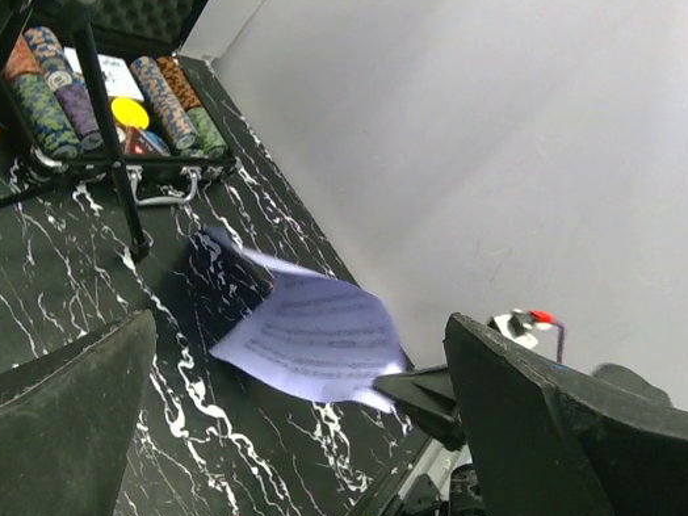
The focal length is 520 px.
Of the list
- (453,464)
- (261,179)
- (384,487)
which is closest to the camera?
(384,487)

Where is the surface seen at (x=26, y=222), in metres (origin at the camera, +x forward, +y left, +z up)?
(0.467, 0.303, 0.034)

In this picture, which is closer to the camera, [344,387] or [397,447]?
[344,387]

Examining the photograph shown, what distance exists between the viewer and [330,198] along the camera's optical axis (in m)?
0.878

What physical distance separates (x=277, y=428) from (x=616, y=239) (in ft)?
1.594

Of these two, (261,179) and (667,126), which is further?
(261,179)

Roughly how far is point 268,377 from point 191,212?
9.97 inches

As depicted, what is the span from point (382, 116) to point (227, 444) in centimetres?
54.2

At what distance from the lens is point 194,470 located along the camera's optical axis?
1.490 ft

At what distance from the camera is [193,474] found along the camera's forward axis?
451 millimetres

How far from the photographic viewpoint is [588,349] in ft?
2.372

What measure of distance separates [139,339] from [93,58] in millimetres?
268

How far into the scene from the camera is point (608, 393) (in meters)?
0.092

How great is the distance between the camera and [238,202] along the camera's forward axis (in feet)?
2.412

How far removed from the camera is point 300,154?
0.891 meters

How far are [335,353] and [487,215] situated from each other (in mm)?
357

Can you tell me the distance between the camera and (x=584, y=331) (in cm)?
72.3

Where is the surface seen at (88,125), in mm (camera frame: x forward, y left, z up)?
(537, 277, 144)

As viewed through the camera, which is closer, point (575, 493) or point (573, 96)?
point (575, 493)

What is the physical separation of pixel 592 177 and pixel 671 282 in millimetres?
160

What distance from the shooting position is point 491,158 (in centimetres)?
74.5

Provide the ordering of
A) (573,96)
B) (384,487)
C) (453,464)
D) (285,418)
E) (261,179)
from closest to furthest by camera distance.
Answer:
(285,418)
(384,487)
(573,96)
(453,464)
(261,179)

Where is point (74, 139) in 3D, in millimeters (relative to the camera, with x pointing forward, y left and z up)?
(507, 277, 121)
